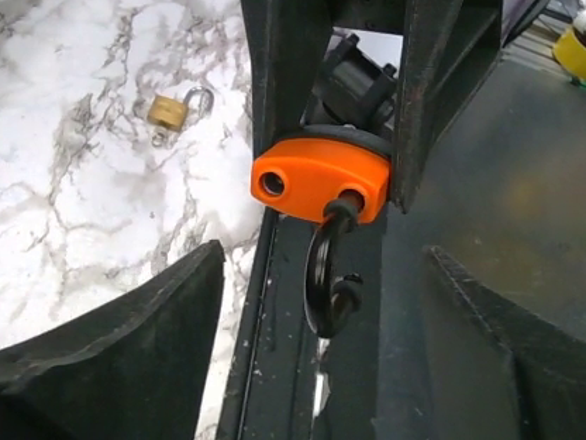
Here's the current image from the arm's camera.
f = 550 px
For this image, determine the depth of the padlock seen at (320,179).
It's about 17.1 cm away.
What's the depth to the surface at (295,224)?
It's roughly 59.4 cm from the lens.
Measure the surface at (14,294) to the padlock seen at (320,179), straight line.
40.6 cm
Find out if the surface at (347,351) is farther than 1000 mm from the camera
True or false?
false
